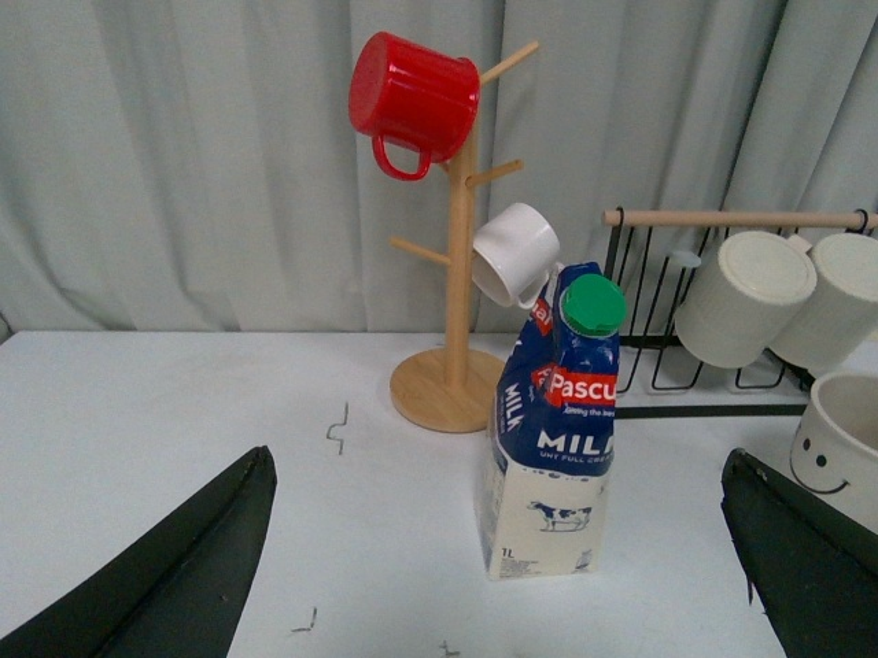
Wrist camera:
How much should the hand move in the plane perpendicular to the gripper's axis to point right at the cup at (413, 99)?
1.0 inches to the left, 1.0 inches up
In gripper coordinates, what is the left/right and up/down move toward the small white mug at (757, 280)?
9.3 inches to the right, 4.0 inches down
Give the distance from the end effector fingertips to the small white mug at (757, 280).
approx. 15.7 inches
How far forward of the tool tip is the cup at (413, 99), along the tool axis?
approx. 12.2 inches
